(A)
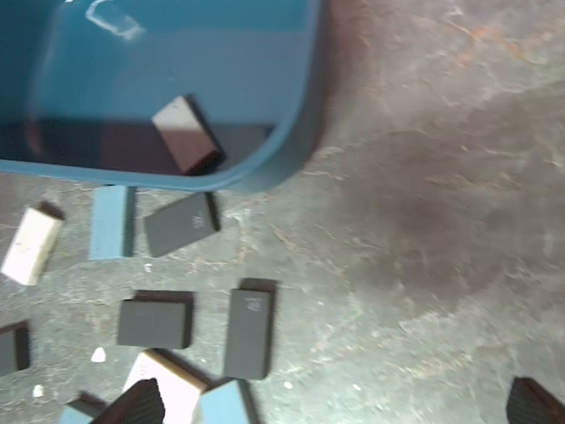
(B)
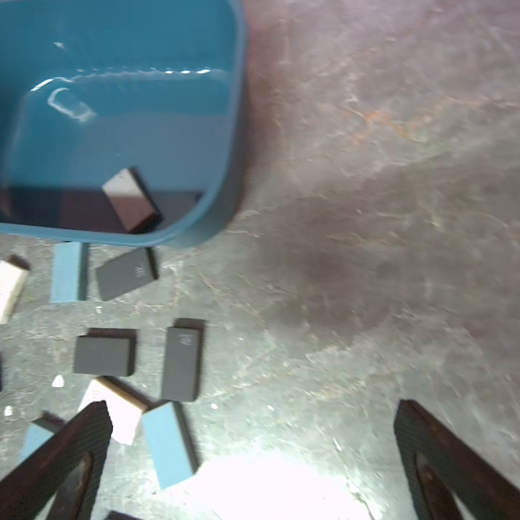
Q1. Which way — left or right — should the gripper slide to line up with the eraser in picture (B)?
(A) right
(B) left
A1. B

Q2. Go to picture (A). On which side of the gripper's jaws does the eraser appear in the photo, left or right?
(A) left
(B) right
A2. A

